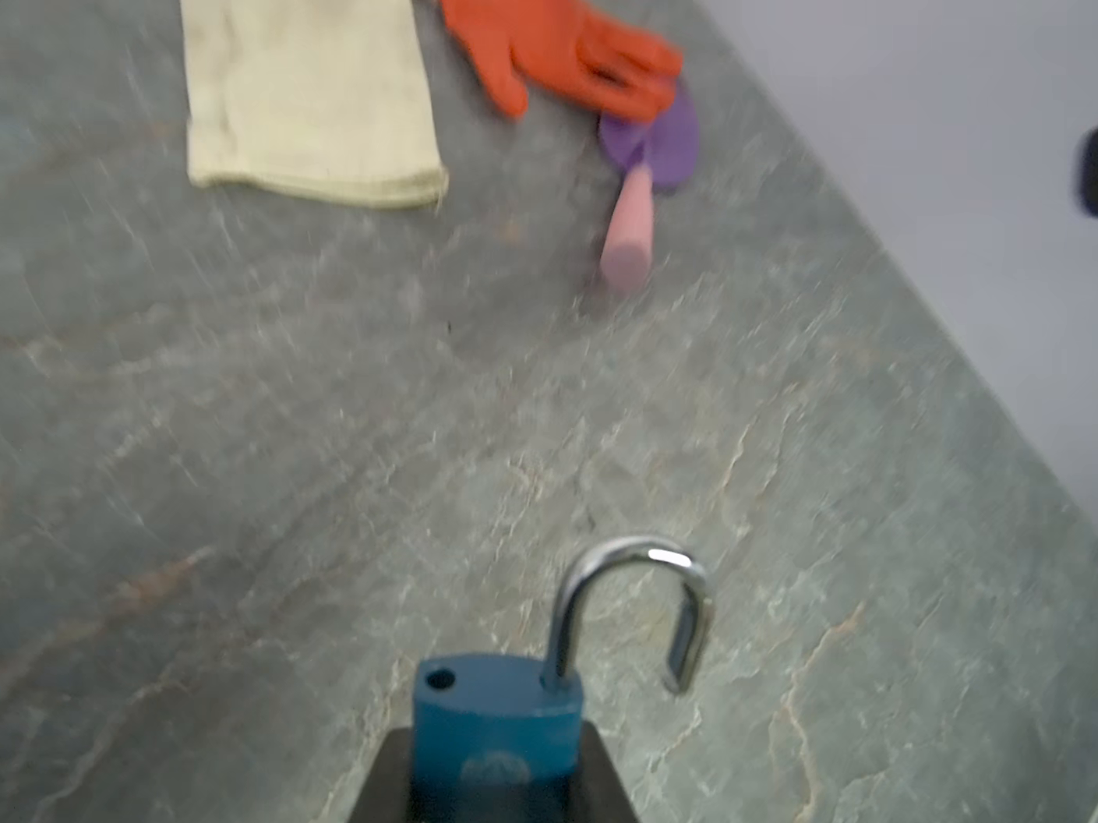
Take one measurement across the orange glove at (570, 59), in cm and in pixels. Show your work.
True size ≈ 14.3 cm
Endpoints: (470, 56), (681, 63)
Apparent size = √((681 - 470)² + (63 - 56)²) = 211 px
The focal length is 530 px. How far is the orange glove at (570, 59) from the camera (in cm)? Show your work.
Depth = focal length × true size / apparent size = 530 × 14.3 / 211 = 35.9 cm
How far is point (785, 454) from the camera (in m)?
0.300
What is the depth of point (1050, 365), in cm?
37.2
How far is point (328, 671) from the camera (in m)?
0.195
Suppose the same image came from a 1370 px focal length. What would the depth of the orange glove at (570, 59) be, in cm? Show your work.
Depth = focal length × true size / apparent size = 1370 × 14.3 / 211 = 92.8 cm
